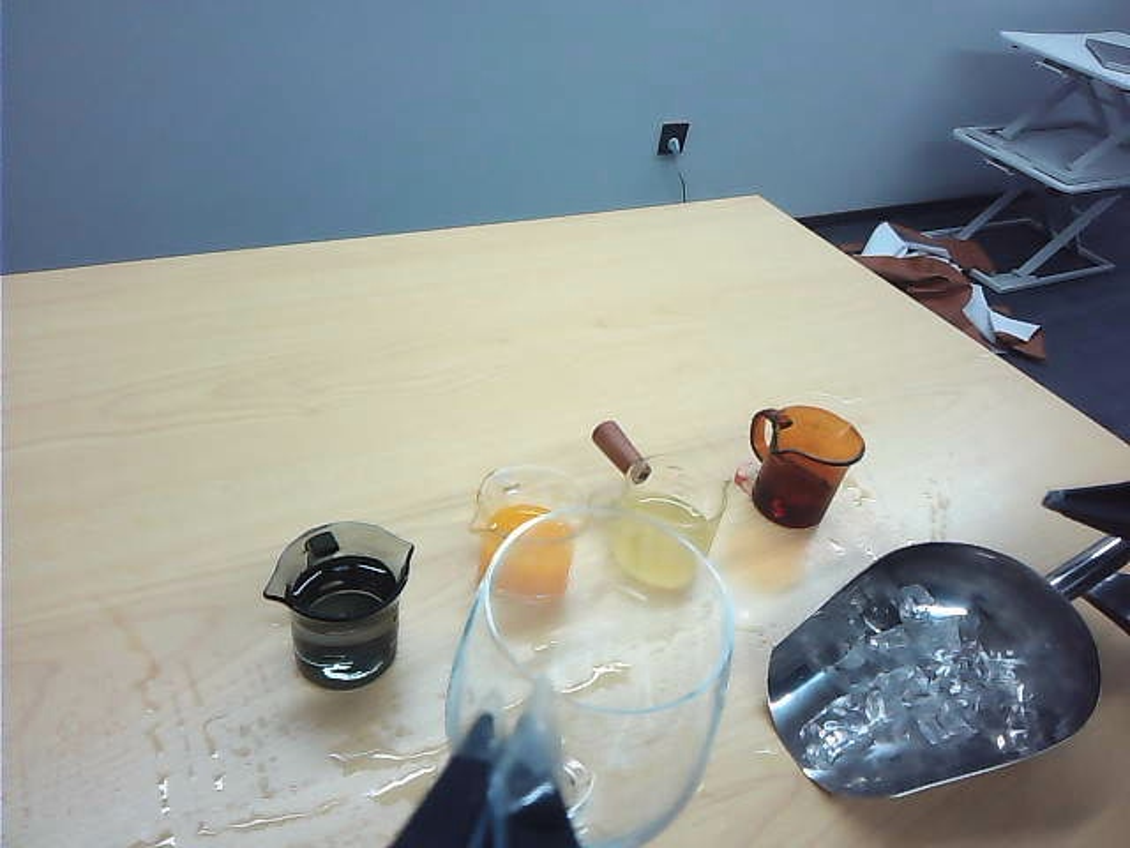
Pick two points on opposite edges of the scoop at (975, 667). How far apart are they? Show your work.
True span ≈ 16.3 cm
Endpoints: (769, 673), (1098, 664)
Span in pixels = √((1098 - 769)² + (673 - 664)²) = 329 px
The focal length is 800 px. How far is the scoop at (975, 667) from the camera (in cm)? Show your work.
Distance = focal length × true span / span in pixels = 800 × 16.3 / 329 = 39.6 cm
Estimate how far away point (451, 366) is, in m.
0.610
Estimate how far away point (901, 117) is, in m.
2.741
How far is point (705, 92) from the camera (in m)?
2.266
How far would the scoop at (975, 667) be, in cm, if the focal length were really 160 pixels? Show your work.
Distance = focal length × true span / span in pixels = 160 × 16.3 / 329 = 7.9 cm
